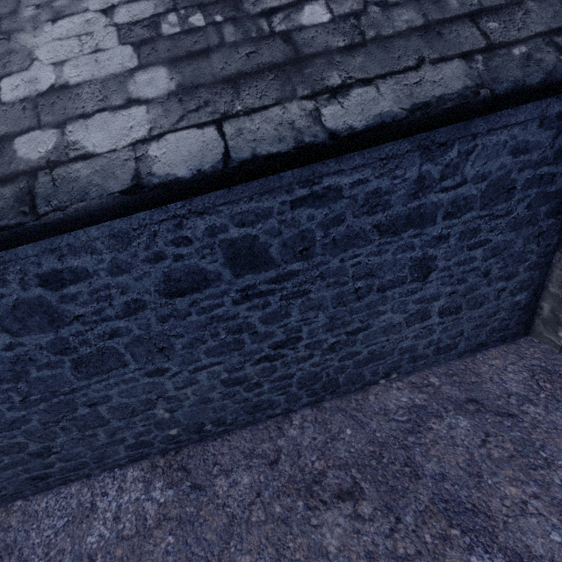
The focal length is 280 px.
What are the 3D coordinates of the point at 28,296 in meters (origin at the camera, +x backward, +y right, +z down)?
(-2.13, -1.91, 0.12)

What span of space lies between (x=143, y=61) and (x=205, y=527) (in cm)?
395

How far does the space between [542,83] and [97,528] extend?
534 centimetres

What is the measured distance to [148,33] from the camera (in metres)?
2.12

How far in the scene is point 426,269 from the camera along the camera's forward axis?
2.72 m

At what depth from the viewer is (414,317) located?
3.01 meters

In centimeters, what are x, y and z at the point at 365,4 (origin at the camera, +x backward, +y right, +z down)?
(-212, 64, -209)

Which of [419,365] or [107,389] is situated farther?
[419,365]

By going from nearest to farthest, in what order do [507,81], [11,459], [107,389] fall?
[507,81] < [107,389] < [11,459]

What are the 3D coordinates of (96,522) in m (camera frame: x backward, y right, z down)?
(-2.88, -1.89, 2.47)

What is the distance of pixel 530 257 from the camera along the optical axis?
2.90 metres

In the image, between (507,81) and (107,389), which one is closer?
(507,81)

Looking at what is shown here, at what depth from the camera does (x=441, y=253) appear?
266cm

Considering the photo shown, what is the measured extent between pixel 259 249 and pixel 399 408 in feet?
7.93

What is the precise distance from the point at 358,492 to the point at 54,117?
3882 mm

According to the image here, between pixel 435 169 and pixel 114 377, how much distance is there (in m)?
3.36

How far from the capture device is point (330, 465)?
9.27 feet

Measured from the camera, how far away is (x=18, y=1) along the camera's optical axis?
226 centimetres

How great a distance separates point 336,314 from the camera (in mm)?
2791

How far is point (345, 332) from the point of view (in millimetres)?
2930

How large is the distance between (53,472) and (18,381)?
1442mm

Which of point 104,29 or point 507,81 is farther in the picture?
point 104,29

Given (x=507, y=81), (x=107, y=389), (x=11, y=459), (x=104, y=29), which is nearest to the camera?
(x=507, y=81)
